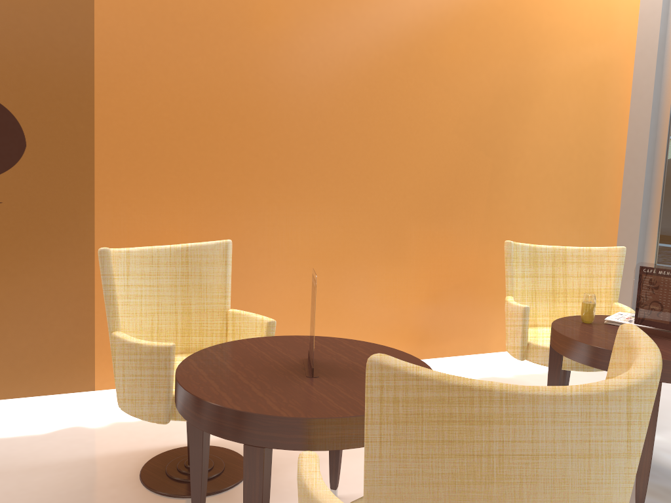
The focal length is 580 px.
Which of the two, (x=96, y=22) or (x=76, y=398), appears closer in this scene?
(x=96, y=22)

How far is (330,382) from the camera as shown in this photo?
1.85 m

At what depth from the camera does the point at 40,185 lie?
3.05 meters

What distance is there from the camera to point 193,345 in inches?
112

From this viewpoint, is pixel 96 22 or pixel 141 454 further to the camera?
pixel 96 22

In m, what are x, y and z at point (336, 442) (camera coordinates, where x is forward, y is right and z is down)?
(1.58, 0.00, 0.52)

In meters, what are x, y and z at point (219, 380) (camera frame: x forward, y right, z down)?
(1.83, -0.37, 0.41)

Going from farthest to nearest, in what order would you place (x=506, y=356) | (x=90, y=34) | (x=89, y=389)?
(x=506, y=356) > (x=89, y=389) > (x=90, y=34)

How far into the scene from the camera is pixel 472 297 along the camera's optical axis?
14.1ft

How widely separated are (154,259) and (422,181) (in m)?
1.99

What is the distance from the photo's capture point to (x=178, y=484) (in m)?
2.48

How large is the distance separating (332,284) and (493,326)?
4.59 feet

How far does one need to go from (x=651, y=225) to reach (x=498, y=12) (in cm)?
208

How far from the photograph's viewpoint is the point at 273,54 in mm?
3468

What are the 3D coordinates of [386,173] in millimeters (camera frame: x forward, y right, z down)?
(3872, 338, -522)

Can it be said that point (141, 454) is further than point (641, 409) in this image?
Yes

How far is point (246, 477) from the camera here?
1606 millimetres

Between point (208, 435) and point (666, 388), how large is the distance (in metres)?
3.40

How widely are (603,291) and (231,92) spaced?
8.42ft

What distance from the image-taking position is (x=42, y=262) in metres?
3.09

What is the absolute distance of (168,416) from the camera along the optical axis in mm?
2264

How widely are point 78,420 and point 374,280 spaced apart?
197cm

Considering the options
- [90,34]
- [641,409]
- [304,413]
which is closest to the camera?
[641,409]
